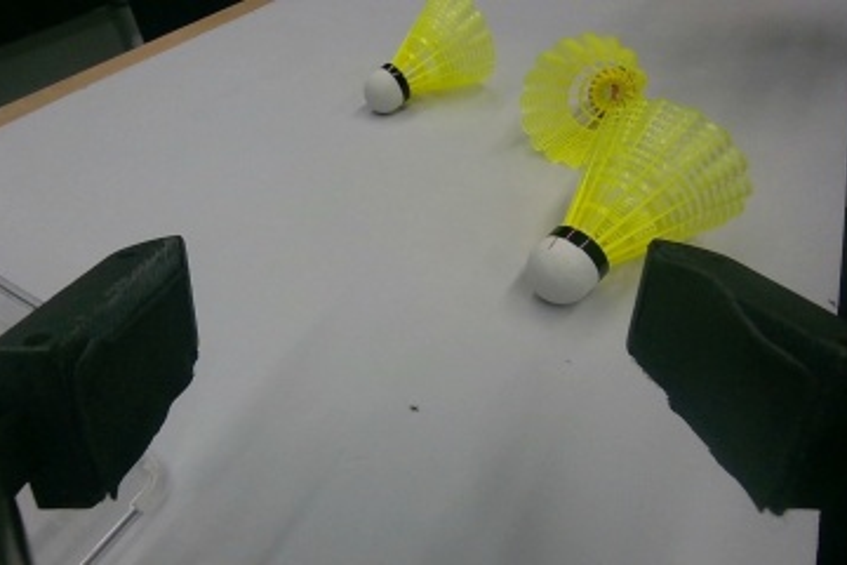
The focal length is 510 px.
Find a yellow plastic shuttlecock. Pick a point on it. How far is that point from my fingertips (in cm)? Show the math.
Where the fingertips would meet: pixel (424, 291), depth ≈ 11.2 cm
Yellow plastic shuttlecock: pixel (445, 55), depth ≈ 32.3 cm
Forward = object depth - fingertip depth = 32.3 - 11.2 = 21.1 cm
Right of the fingertips ≈ 3.2 cm
Down from the fingertips ≈ -14.6 cm
Distance = √(forward² + right² + down²) = √(21.1² + 3.2² + (-14.6)²) = 25.9 cm
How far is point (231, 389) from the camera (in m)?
0.19
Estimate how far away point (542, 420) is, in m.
0.17
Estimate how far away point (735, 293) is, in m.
0.07
